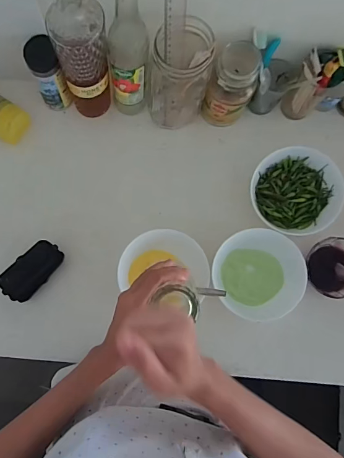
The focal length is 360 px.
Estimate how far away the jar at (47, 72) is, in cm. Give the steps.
Edges: (32, 36), (61, 110)
Actual span: about 13.2 cm
Span in pixels = sqrt((61 - 32)^2 + (110 - 36)^2) = 79 px
Depth = focal length * actual span / span in pixels = 360 * 13.2 / 79 = 60.2 cm
